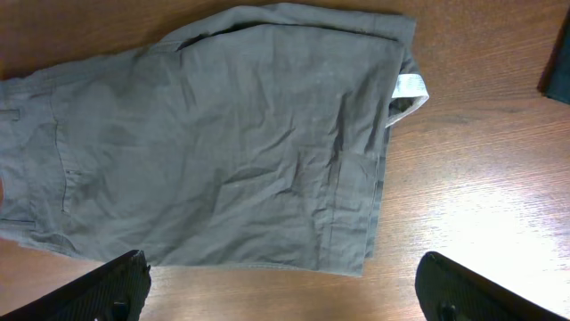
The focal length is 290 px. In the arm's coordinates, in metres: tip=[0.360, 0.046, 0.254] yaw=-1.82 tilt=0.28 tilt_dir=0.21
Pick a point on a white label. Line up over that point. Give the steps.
White label: at (411, 86)
Going straight down, the gripper lands at: (311, 150)
Error right in the picture ≈ 0.108 m
Error up in the picture ≈ 0.076 m
Picture right, in the arm's axes = (cos(yaw), sin(yaw)) = (cos(-1.82), sin(-1.82)) = (-0.247, -0.969)
Picture up, in the arm's axes = (-sin(yaw), cos(yaw)) = (0.969, -0.247)
Move = error right × picture right + error up × picture up = 0.108 × (-0.247, -0.969) + 0.076 × (0.969, -0.247) = (0.047, -0.123) m
New position = tip + move = (0.360, 0.046) + (0.047, -0.123) = (0.407, -0.077) m
Length of the move = √(0.047² + (-0.123)²) = 0.132 m
Lined up before moving (within 0.02 m)? 0.132 ≥ 0.02, so no
